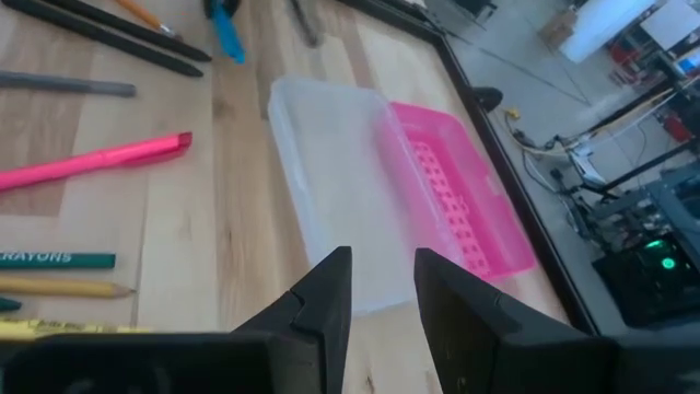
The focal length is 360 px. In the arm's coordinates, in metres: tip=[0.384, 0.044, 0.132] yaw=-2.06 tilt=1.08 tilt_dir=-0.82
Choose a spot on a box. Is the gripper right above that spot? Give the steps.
Box: at (327, 208)
Where the gripper would land: (239, 354)
Offset right in the picture ≈ 0.055 m
Offset up in the picture ≈ 0.125 m
Picture right, in the arm's axes = (cos(yaw), sin(yaw)) = (cos(-2.06), sin(-2.06)) = (-0.470, -0.883)
Picture up, in the arm's axes = (-sin(yaw), cos(yaw)) = (0.883, -0.470)
Move = offset right * picture right + offset up * picture up = 0.055 * (-0.470, -0.883) + 0.125 * (0.883, -0.470) = (0.085, -0.107) m
Goal = tip + move = (0.384, 0.044) + (0.085, -0.107) = (0.469, -0.063) m
Length of the move = sqrt(0.085^2 + (-0.107)^2) = 0.137 m
Lined up (within 0.02 m)? 0.137 >= 0.02, so no
